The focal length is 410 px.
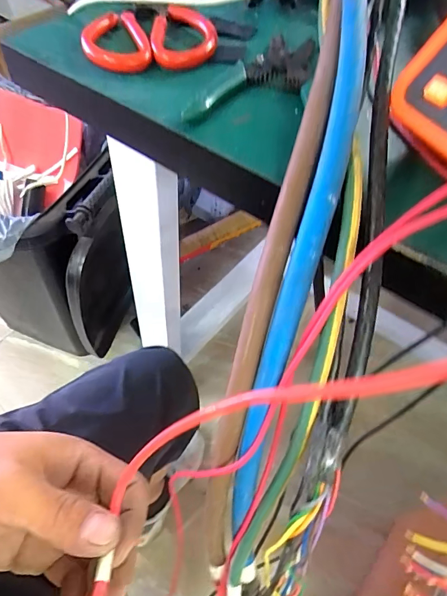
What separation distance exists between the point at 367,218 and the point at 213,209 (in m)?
1.078

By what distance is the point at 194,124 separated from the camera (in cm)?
29.6

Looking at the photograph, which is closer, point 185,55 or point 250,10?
point 185,55

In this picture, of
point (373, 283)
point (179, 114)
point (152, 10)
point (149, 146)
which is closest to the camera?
point (373, 283)

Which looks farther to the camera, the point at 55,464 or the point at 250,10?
the point at 250,10

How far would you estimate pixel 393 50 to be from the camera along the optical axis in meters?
0.279

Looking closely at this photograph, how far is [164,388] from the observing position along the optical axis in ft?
1.905

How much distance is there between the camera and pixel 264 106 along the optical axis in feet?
1.040

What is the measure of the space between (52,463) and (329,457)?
15.8 cm

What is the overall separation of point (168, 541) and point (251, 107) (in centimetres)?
89.3

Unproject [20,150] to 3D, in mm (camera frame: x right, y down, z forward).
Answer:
(-481, -349, 936)

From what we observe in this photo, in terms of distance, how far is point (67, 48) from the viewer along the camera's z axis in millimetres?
378

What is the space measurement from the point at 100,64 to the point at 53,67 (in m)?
0.044

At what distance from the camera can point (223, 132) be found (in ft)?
0.979

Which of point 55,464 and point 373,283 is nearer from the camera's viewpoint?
point 55,464

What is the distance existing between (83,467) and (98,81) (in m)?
0.299

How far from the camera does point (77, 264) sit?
2.318 feet

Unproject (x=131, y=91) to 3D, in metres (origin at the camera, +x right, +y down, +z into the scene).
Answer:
(-0.073, -0.162, 0.320)

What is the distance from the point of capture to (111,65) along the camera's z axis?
1.094 feet

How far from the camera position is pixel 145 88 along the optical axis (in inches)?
12.78

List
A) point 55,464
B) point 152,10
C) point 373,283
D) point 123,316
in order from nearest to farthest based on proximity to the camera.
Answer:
point 55,464 < point 373,283 < point 152,10 < point 123,316

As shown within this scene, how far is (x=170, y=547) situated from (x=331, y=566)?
34.0cm

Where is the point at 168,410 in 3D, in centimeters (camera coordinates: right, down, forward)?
(-8.1, 16.4, 58.5)
